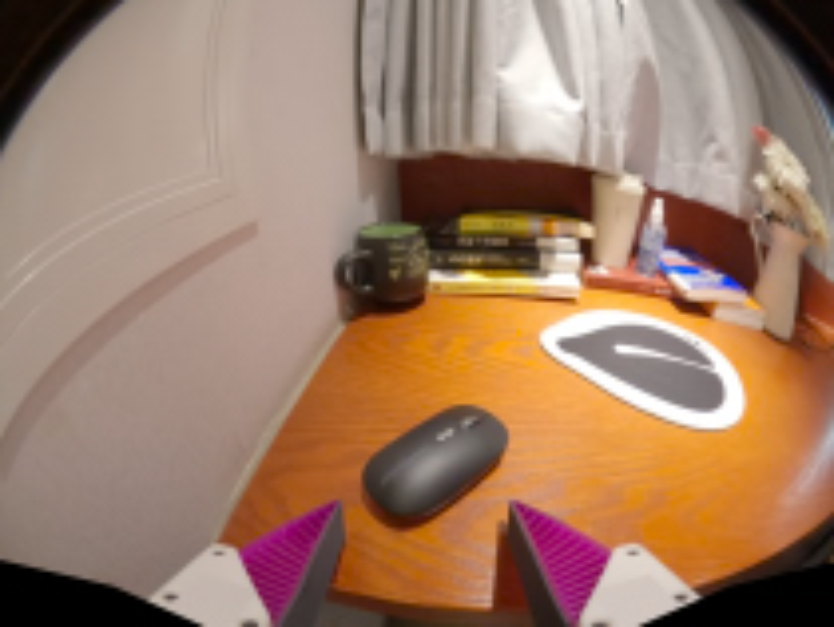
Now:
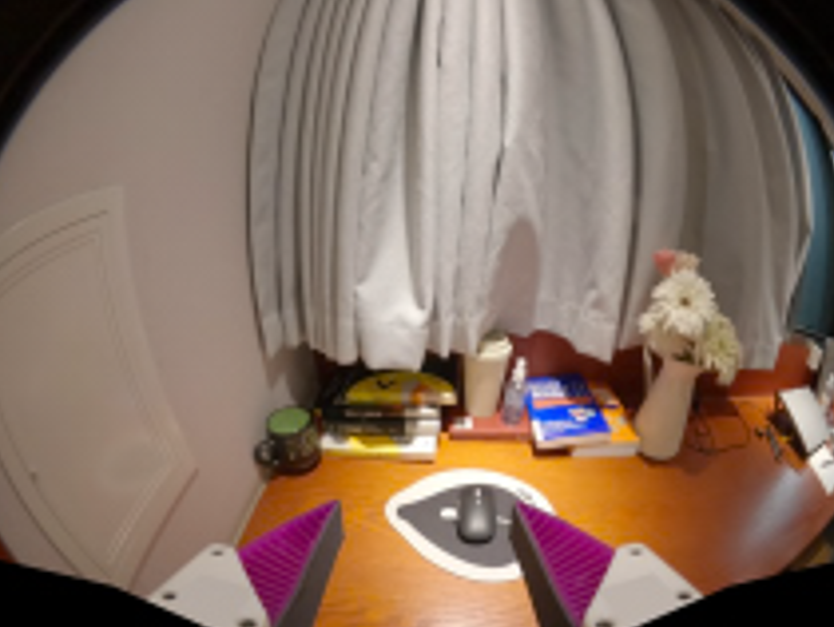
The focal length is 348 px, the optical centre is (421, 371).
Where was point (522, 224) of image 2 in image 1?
[647, 66]
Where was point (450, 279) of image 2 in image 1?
[596, 85]
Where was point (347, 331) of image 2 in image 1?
[488, 109]
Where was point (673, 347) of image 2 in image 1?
[785, 208]
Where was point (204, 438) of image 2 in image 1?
[279, 192]
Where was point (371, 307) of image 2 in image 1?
[517, 89]
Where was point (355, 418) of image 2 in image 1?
[472, 247]
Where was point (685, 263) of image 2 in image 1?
[776, 141]
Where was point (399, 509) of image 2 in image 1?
[559, 342]
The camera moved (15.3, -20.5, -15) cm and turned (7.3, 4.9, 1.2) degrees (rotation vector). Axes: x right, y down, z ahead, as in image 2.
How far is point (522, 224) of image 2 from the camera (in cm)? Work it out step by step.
Same point in image 1: (647, 66)
Lens distortion: too large to triangulate
Depth by eye ≈ 48.3 cm
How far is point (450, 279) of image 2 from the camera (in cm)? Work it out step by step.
Same point in image 1: (596, 85)
Lens distortion: too large to triangulate
Depth by eye ≈ 49.8 cm
